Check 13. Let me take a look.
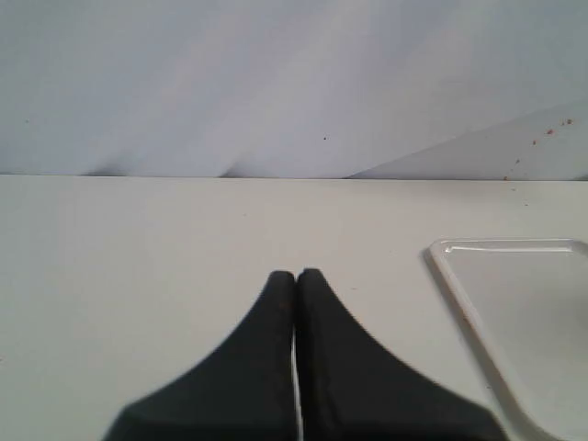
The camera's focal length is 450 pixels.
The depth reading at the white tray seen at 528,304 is 41.9 cm.
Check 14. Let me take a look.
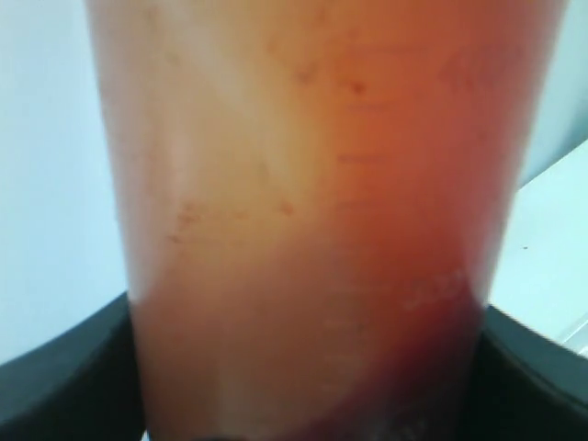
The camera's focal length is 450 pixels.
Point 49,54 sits 36.0 cm from the camera.
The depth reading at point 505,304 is 37.1 cm.
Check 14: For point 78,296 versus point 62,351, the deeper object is point 78,296.
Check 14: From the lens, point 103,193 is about 38.8 cm away.
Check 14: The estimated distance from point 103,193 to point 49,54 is 11.7 cm.
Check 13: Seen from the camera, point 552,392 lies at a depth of 33.6 cm.
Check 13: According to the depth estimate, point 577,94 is 63.3 cm from the camera.
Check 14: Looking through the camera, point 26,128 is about 36.8 cm away.
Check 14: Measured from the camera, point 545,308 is 33.8 cm away.
